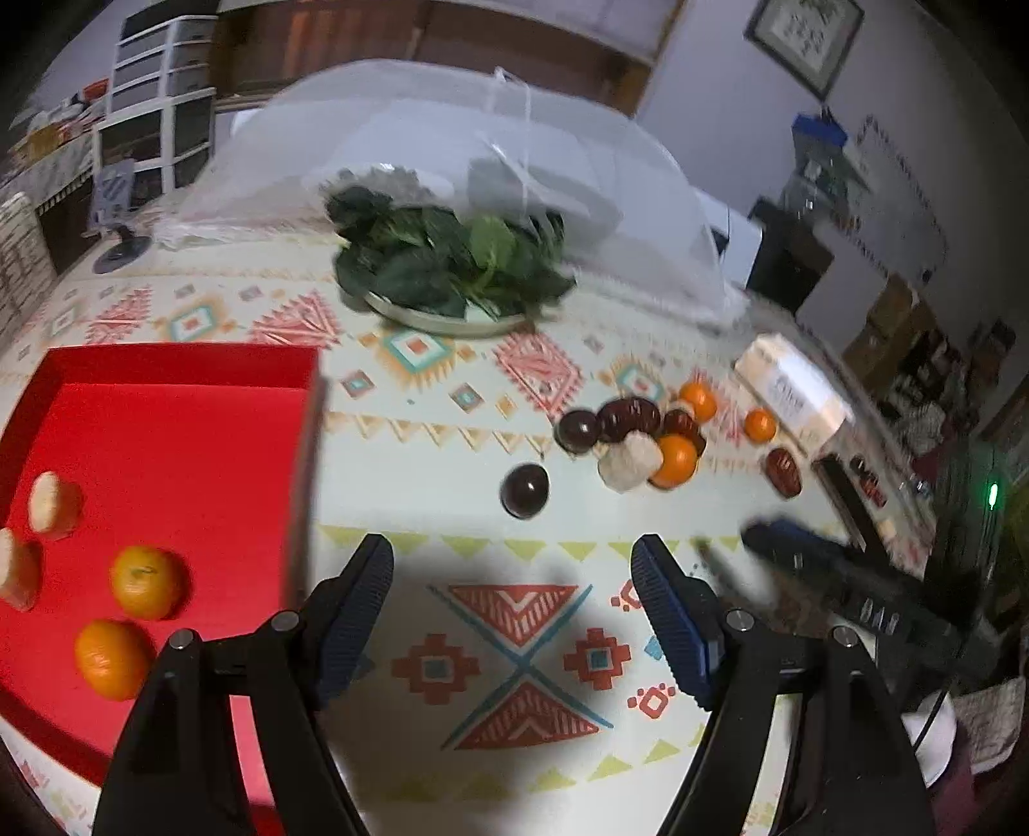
Prompt: Suppose the red tray at [187, 448] and a cup placed at the exact middle of the image trade positions. Which way does the red tray at [187, 448] travel, right or left?
Response: right

Prompt: If the photo were rotated a quarter turn clockwise, would the red tray at [187, 448] end up nearer the bottom or top?
Response: top

